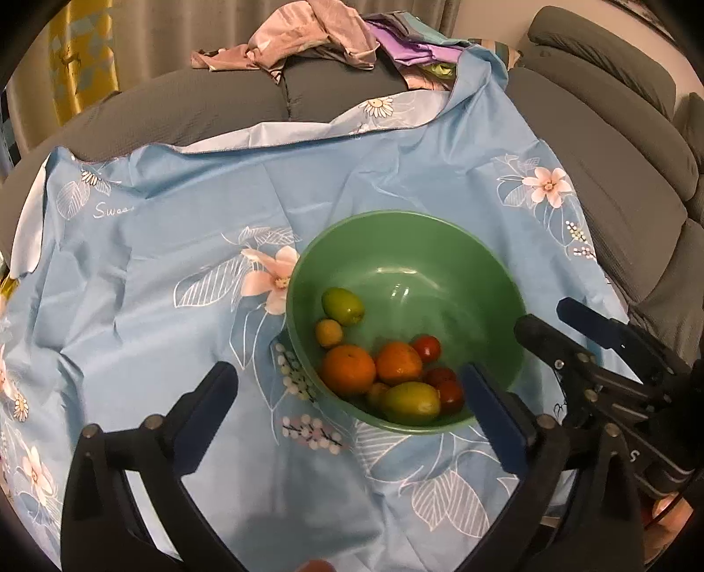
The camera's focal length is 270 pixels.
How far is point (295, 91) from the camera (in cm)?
41.6
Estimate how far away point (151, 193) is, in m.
0.362
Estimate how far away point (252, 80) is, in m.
0.375
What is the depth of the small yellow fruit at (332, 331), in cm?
25.0
